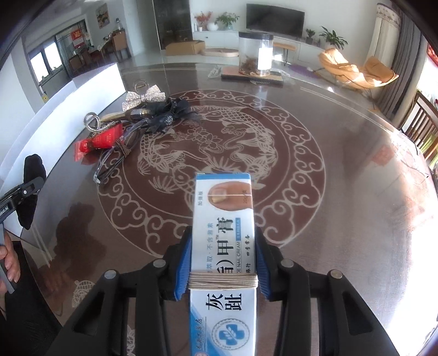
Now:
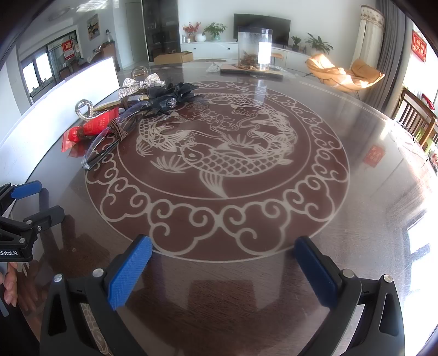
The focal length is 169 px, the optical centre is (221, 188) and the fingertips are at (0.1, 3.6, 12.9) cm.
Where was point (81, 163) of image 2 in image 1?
[93, 178]
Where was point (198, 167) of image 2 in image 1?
[184, 189]
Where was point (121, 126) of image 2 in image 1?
[125, 142]
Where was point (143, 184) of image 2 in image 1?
[142, 200]
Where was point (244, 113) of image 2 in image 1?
[232, 132]
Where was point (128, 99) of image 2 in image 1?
[131, 113]
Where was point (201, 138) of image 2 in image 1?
[189, 160]
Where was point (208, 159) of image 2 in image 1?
[192, 182]
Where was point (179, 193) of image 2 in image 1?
[168, 211]
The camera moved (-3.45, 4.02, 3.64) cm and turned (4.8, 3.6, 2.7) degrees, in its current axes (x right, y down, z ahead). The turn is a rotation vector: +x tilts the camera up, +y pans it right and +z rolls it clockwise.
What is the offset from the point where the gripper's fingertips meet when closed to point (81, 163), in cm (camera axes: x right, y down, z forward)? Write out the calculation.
Match in image 1: (93, 178)
Lens distortion: too large to triangulate
Depth ≈ 14.6 cm
Right of the camera ≈ -16.5 cm
Down from the camera ≈ -2.8 cm
From the fingertips = (right, down, depth) - fingertips = (-16.5, -2.8, 14.6) - (0.1, 3.6, 12.9) = (-16.6, -6.4, 1.7) cm
Would the fingertips close on that exact spot? no
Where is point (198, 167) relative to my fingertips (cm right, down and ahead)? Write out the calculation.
Match in image 1: (184, 189)
Lens distortion: small
With the camera's turn undone = (184, 189) rotated by (-4.8, -3.6, -2.7) degrees = (173, 205)
Shift in y = 205 - 167 = 38 px
Pixels from centre = 205 - 188 = 17 px
Depth = (focal length * move down - pixels from centre * move ahead) / shift = (169 * 4.02 - 17 * 3.64) / 38 = (679.38 - 61.88) / 38 = 617.5 / 38 = 16.2 cm
Right of the camera = (x - centre x) * depth / focal length = (198 - 221) * 16.2 / 169 = -2.2 cm
Down from the camera = (y - centre y) * depth / focal length = (167 - 188) * 16.2 / 169 = -2.0 cm
From the fingertips = (right, down, depth) - fingertips = (-2.2, -2.0, 16.2) - (0.1, 3.6, 12.9) = (-2.3, -5.6, 3.3) cm
Would the fingertips close on that exact spot? no
